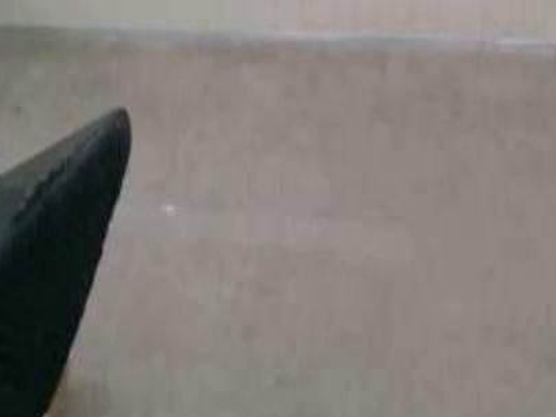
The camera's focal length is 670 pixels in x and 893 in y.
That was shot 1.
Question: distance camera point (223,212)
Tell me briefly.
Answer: The depth at point (223,212) is 33.1 in.

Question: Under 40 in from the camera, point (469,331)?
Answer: Yes

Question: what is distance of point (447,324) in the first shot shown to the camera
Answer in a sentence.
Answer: Point (447,324) in the first shot shown sits 26.6 in from the camera.

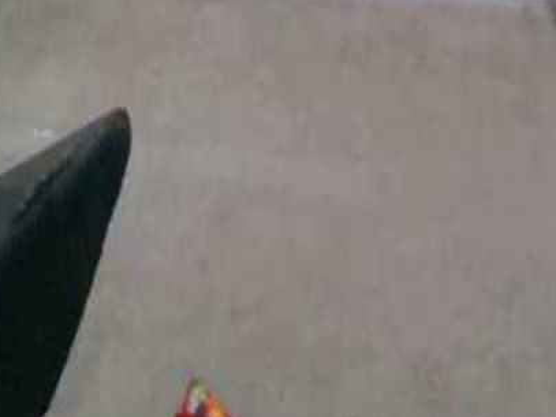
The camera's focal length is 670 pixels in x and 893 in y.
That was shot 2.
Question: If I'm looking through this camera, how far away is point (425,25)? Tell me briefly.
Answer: The camera is separated from point (425,25) by 40.9 in.

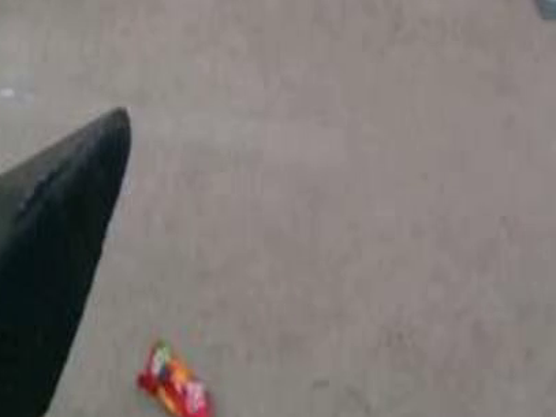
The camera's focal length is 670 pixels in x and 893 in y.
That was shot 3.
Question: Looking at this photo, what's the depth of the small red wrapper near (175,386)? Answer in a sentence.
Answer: The distance between the lens and the small red wrapper near (175,386) is 20.5 in.

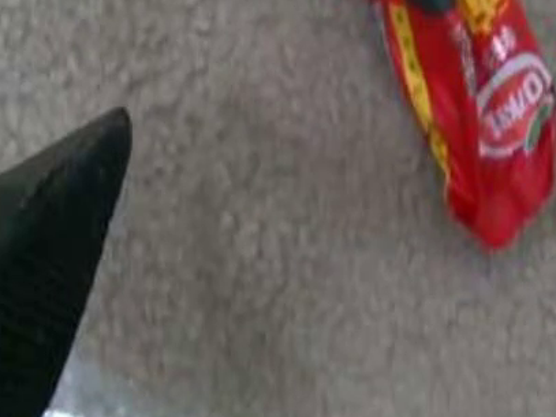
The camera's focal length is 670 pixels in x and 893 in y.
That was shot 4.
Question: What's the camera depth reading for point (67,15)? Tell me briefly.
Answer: The range from the camera to point (67,15) is 5.3 in.

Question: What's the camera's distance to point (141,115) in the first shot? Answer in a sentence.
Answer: Point (141,115) in the first shot lies at roughly 40.5 in from the camera.

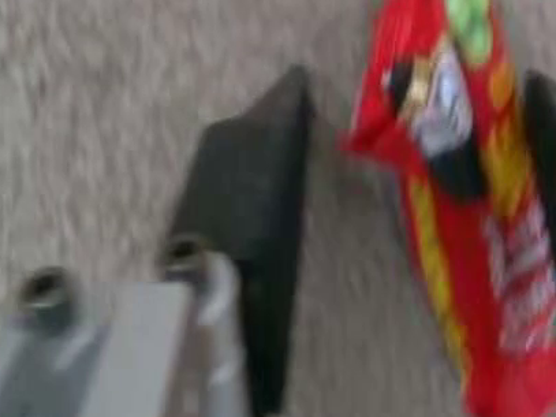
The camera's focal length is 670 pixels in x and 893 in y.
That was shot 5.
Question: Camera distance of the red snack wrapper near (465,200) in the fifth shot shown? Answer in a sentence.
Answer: The distance between the lens and the red snack wrapper near (465,200) in the fifth shot shown is 4.6 in.

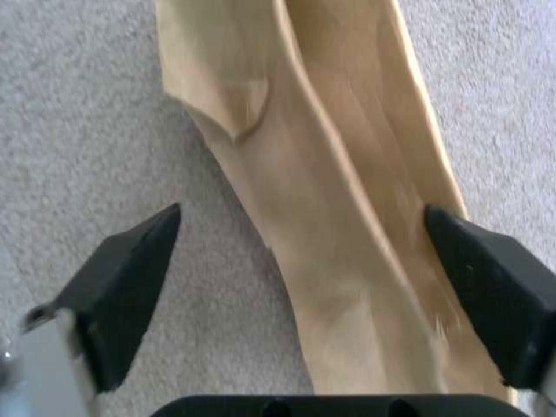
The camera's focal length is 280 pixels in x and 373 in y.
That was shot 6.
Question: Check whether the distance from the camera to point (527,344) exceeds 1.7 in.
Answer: Yes

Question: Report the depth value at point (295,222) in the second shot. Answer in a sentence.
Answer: The image puts point (295,222) in the second shot at a depth of 28.2 in.

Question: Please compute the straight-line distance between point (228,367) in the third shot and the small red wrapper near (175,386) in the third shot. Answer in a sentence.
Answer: Between point (228,367) in the third shot and the small red wrapper near (175,386) in the third shot, the distance is 1.7 in.

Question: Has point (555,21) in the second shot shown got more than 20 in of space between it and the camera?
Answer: Yes

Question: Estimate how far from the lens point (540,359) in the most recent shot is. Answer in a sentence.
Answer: The camera's distance to point (540,359) in the most recent shot comes out to 2.9 in.

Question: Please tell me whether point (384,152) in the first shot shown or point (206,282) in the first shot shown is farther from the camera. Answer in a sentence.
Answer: Of point (384,152) in the first shot shown and point (206,282) in the first shot shown, the one sitting further away is point (384,152) in the first shot shown.

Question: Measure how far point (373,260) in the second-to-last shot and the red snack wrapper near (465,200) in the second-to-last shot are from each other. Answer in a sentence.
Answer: The estimated distance from the red snack wrapper near (465,200) in the second-to-last shot to point (373,260) in the second-to-last shot is 0.8 in.

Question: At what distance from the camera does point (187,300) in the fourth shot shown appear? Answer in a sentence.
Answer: From the lens, point (187,300) in the fourth shot shown is about 5.3 in away.

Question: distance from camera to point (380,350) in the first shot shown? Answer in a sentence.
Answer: Looking through the camera, point (380,350) in the first shot shown is about 26.0 in away.

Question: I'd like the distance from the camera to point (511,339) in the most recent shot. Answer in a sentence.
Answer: Point (511,339) in the most recent shot lies at roughly 3.1 in from the camera.

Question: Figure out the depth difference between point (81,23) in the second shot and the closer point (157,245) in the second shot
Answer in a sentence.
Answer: Relative to point (157,245) in the second shot, point (81,23) in the second shot is further back by 13.1 in.

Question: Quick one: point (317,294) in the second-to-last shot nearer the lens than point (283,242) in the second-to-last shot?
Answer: No

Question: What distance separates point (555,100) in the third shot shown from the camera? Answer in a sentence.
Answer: Along the camera's viewing axis, point (555,100) in the third shot shown is 32.2 in out.

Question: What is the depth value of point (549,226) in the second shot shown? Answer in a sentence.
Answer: The camera's distance to point (549,226) in the second shot shown comes out to 27.5 in.

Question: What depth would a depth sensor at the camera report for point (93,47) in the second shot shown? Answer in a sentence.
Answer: Seen from the camera, point (93,47) in the second shot shown lies at a depth of 38.8 in.

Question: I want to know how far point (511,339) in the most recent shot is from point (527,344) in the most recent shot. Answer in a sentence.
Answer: A straight line from point (511,339) in the most recent shot to point (527,344) in the most recent shot would be 0.2 in long.

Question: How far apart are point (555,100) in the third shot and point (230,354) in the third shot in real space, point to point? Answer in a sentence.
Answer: As the crow flies, point (555,100) in the third shot to point (230,354) in the third shot is 19.9 in.

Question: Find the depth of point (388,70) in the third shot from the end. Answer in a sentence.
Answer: Seen from the camera, point (388,70) in the third shot from the end lies at a depth of 5.4 in.

